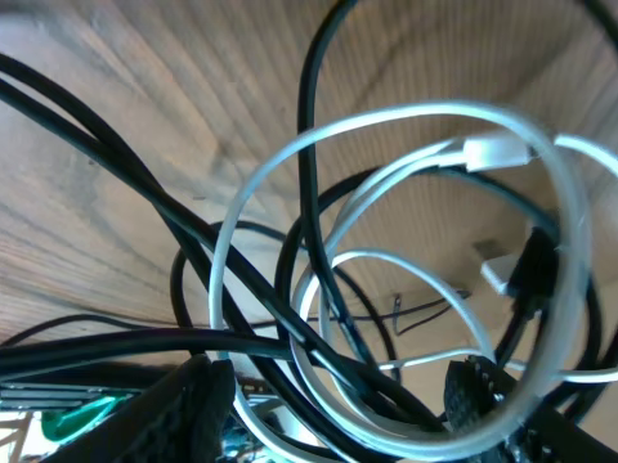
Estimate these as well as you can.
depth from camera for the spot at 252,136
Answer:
Estimated at 0.177 metres.
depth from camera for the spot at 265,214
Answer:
Estimated at 0.230 metres.
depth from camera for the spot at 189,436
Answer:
Estimated at 0.083 metres.
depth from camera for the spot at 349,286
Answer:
Estimated at 0.375 metres.
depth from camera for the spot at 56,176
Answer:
Estimated at 0.167 metres.
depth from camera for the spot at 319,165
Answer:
Estimated at 0.206 metres.
